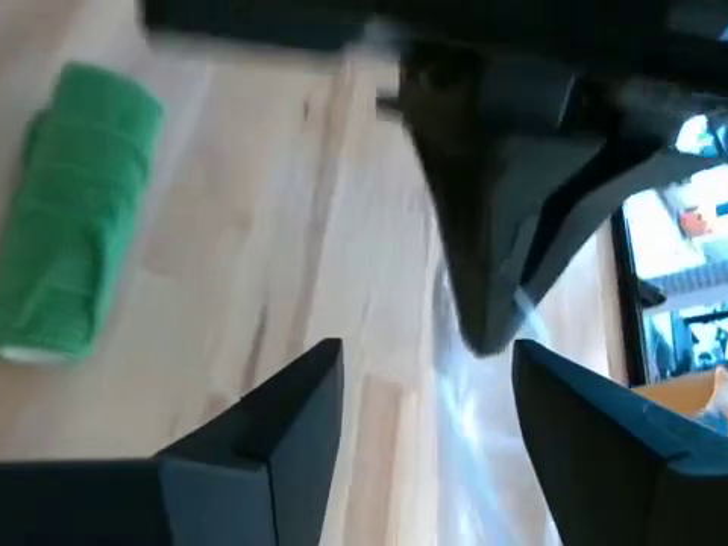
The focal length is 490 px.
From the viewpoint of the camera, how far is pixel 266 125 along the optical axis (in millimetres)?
273

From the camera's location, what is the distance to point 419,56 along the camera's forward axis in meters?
0.102

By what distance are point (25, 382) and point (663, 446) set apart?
0.187m

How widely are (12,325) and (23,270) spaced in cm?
1.6

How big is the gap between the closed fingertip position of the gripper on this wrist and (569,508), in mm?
40

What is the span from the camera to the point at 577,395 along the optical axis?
7.5 centimetres

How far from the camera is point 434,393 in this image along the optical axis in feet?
1.012

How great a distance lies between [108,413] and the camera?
18.3cm

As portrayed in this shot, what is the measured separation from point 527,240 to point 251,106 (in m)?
0.198

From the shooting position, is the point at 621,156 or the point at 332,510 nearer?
the point at 621,156

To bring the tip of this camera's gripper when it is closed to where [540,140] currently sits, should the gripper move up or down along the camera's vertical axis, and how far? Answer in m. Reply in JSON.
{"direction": "up", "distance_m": 0.046}

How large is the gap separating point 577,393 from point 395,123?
0.310m

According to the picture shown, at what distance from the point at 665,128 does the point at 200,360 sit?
18.6 cm

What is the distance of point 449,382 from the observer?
1.057ft

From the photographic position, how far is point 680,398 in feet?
1.192

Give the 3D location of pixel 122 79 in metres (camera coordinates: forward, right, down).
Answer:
(0.182, -0.088, -0.070)

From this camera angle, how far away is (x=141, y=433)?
0.189m

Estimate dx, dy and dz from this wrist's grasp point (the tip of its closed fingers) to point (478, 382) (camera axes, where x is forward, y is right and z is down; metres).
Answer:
(0.235, 0.066, 0.059)

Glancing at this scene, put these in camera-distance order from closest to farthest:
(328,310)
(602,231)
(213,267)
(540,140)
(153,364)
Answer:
1. (540,140)
2. (153,364)
3. (213,267)
4. (328,310)
5. (602,231)

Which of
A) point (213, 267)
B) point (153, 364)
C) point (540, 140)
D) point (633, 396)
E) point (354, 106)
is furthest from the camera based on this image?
point (354, 106)

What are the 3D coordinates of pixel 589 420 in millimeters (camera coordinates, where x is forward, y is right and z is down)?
(71, 33, 22)

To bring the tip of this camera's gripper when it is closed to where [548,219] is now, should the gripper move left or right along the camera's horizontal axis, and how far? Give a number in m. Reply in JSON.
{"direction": "right", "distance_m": 0.033}

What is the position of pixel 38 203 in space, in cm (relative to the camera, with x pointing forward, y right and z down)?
(15.6, -10.1, -2.1)

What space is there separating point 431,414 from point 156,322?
0.174 meters

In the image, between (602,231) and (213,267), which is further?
(602,231)

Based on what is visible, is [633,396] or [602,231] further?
[602,231]

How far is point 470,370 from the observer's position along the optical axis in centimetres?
34.1
